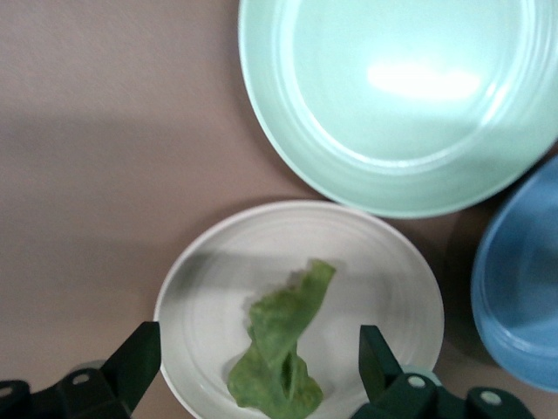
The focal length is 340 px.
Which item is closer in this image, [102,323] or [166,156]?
[166,156]

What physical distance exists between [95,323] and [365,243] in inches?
8.08

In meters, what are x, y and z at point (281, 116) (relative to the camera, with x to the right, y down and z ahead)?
(0.000, -0.056, 0.195)

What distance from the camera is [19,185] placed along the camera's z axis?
0.219 meters

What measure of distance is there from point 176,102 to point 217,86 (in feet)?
0.090

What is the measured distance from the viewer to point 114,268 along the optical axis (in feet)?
0.779

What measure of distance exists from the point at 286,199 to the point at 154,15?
0.135m

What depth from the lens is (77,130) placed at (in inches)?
8.30

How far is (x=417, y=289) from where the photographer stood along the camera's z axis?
22.6 centimetres

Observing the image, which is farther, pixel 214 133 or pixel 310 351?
pixel 310 351

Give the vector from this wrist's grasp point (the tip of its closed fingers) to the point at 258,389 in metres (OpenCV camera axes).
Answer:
(-0.006, 0.061, 0.072)

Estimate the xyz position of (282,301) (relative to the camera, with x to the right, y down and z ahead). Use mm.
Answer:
(1, 61, 234)

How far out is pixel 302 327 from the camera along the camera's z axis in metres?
0.228

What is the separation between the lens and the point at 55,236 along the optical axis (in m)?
0.230

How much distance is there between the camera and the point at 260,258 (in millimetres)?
232

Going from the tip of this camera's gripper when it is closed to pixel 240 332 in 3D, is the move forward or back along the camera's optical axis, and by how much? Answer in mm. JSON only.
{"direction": "forward", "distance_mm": 85}

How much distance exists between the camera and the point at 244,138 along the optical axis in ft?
0.708

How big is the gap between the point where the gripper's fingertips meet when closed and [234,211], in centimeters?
9.3

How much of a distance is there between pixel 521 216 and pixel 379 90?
0.131m

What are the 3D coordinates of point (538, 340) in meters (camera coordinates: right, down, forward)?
(0.198, 0.098, 0.258)

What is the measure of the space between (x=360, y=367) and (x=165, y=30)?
0.685ft

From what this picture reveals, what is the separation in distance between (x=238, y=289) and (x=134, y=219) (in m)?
0.086

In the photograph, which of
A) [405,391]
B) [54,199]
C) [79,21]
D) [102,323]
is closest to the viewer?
[405,391]

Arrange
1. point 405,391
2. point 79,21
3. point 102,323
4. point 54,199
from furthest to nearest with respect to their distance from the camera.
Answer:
point 102,323
point 54,199
point 79,21
point 405,391

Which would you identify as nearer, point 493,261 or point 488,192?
point 488,192

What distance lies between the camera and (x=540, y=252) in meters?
0.239

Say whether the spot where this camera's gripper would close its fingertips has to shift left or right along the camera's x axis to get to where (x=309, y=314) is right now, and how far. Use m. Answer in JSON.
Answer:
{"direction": "right", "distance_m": 0.030}
